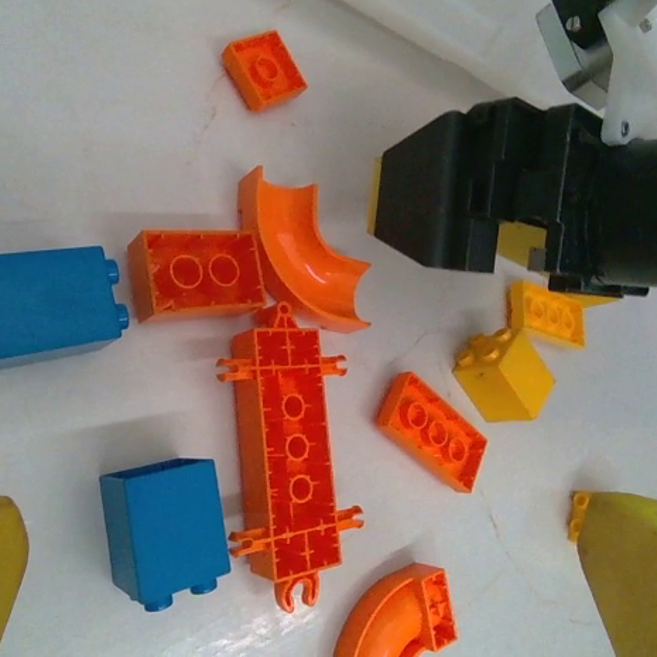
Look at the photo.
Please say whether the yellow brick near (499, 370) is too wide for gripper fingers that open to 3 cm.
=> Yes
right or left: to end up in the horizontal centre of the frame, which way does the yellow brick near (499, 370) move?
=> Left
